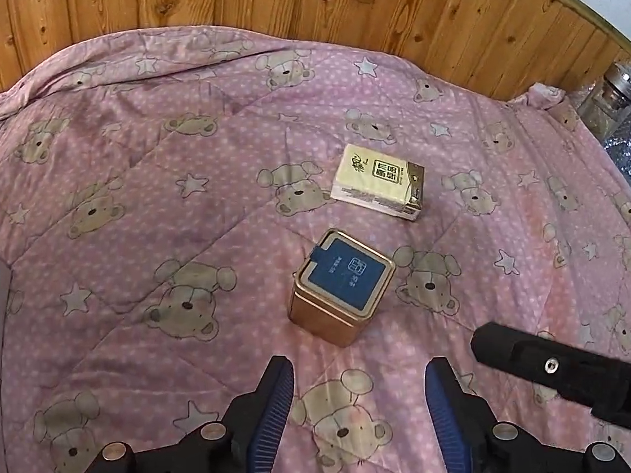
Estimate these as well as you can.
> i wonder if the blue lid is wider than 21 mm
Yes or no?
yes
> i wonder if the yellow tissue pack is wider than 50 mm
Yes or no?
yes
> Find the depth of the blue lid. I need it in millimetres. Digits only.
196
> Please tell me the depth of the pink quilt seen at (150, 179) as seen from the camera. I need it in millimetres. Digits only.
247
